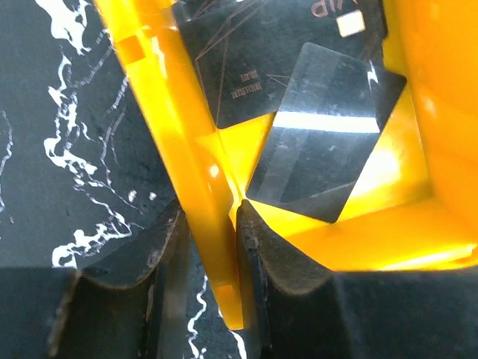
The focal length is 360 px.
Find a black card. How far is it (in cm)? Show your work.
Location: (341, 96)
Opposite edges: (295, 211), (356, 59)
Apparent span = √((356 − 295)² + (211 − 59)²) = 164 px
Real span ≈ 8.2 cm
Distance from the camera = focal length × real span / apparent span = 360 × 8.2 / 164 = 18.0 cm
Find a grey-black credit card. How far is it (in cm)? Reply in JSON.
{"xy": [246, 39], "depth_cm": 16.6}
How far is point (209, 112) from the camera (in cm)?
17.6
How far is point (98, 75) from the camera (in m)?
0.186
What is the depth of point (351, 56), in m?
0.168
